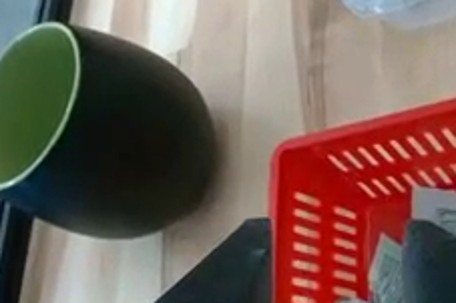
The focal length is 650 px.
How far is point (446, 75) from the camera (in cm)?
29.8
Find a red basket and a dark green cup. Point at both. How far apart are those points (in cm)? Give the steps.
Red basket: pixel (438, 169), depth ≈ 26.0 cm
Dark green cup: pixel (85, 129), depth ≈ 28.5 cm
Offset in the image plane ≈ 15.0 cm
Depth offset = 28.5 − 26.0 = 2.5 cm
Total distance = √(offset in the image plane² + depth offset²) = √(15.0² + 2.5²) = 15.2 cm
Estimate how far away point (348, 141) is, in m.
0.25
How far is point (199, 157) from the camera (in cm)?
33.9
